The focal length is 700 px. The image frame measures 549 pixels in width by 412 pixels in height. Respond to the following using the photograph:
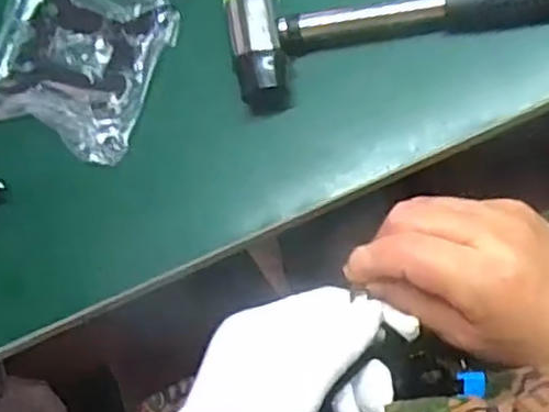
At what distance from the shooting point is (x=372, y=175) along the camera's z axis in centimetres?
37.8

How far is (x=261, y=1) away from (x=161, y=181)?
10.9 centimetres

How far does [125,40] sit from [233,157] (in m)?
0.10

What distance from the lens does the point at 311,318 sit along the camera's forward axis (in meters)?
0.34

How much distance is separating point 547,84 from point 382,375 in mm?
176

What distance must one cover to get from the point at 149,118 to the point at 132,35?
4.9 centimetres

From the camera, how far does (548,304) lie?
32.4 centimetres

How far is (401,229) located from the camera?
34.1cm

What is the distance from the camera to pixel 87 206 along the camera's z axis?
0.41 meters

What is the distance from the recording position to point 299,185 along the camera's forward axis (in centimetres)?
38.3

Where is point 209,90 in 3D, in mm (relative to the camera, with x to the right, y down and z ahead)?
(-35, -61, 401)

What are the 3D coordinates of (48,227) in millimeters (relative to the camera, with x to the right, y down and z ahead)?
(-129, 15, 415)

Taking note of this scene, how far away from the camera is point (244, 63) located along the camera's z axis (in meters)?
0.39

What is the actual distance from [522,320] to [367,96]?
0.14 meters

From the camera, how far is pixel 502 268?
321 mm

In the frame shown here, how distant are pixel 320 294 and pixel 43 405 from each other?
549 millimetres

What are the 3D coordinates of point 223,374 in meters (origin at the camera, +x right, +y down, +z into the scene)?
(-0.025, 0.083, 0.337)

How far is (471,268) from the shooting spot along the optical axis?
32.1 centimetres
